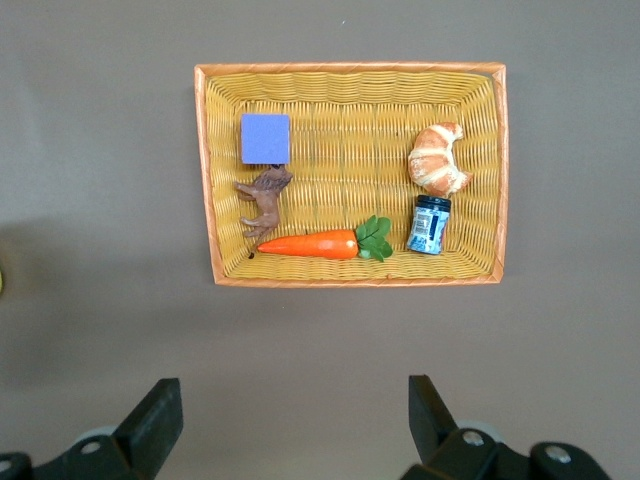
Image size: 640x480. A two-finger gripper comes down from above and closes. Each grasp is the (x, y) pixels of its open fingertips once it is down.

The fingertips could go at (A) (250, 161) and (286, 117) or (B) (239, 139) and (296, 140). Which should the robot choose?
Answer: B

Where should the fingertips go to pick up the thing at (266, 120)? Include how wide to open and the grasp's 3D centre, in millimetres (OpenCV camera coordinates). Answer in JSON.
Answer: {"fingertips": [[237, 141], [298, 141]], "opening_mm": 80, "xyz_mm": [-72, -133, 514]}

